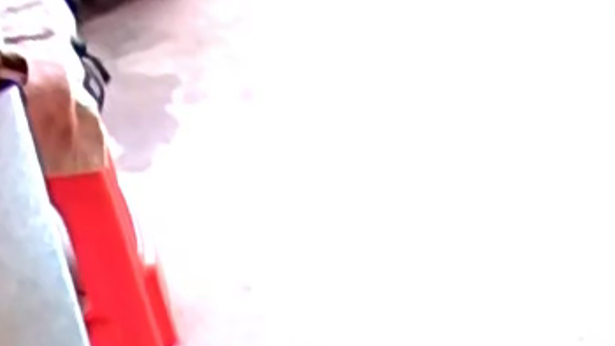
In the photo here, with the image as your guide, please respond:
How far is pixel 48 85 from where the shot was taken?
106.9 cm

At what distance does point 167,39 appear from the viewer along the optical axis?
6.238ft

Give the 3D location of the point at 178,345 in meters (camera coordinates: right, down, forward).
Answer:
(-0.165, 0.220, 1.331)

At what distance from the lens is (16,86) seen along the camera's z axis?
2.839 ft

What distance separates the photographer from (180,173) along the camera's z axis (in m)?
1.61

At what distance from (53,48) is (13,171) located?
0.34m

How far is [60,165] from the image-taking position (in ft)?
3.71

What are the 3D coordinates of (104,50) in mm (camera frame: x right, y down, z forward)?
(-378, -229, 1930)

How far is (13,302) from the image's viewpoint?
68.8cm

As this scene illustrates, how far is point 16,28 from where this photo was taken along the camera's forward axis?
1122mm

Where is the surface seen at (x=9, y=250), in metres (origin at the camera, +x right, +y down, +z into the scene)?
(-0.207, 0.054, 0.718)

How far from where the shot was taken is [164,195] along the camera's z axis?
1.52 m

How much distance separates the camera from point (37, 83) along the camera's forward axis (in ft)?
3.48
